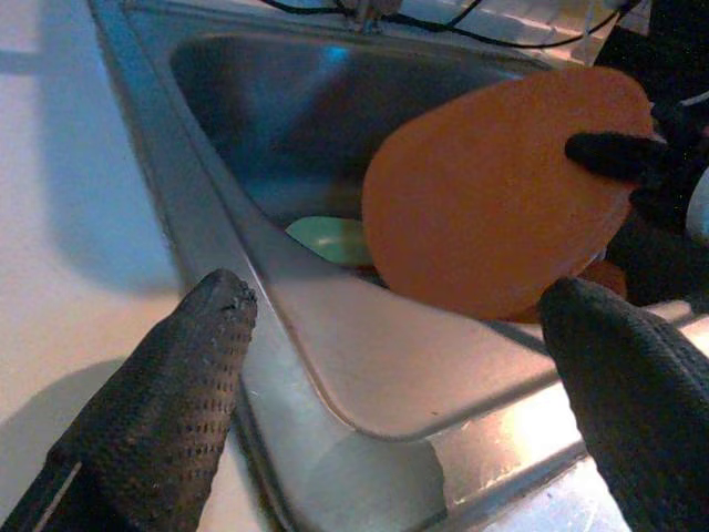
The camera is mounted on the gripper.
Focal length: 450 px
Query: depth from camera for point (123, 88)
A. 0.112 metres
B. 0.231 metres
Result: B. 0.231 metres
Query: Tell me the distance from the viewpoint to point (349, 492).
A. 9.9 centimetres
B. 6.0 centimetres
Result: A. 9.9 centimetres
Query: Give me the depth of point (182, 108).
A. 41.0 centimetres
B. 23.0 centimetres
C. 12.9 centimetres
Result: B. 23.0 centimetres
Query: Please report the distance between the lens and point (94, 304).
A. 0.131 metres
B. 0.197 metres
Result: A. 0.131 metres
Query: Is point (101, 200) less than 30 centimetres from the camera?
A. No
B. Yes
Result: B. Yes
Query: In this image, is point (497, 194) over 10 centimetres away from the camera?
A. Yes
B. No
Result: A. Yes
